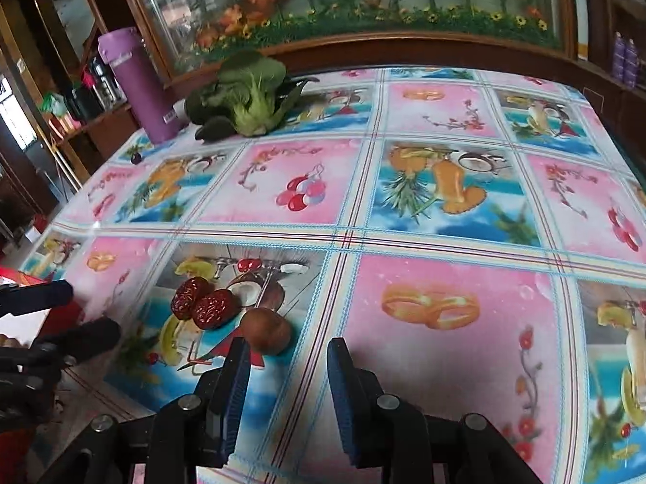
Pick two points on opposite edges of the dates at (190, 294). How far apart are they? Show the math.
True span ~ 3.1 cm
Opposite edges: (174, 315), (204, 278)
Span in pixels = sqrt((204 - 174)**2 + (315 - 278)**2) = 48 px
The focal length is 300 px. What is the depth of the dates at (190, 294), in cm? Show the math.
Distance from the camera = focal length * true span / span in pixels = 300 * 3.1 / 48 = 19.4 cm
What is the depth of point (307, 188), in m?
0.24
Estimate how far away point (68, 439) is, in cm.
14.2
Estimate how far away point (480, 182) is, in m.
0.19
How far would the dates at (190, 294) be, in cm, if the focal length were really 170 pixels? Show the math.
Distance from the camera = focal length * true span / span in pixels = 170 * 3.1 / 48 = 11.0 cm
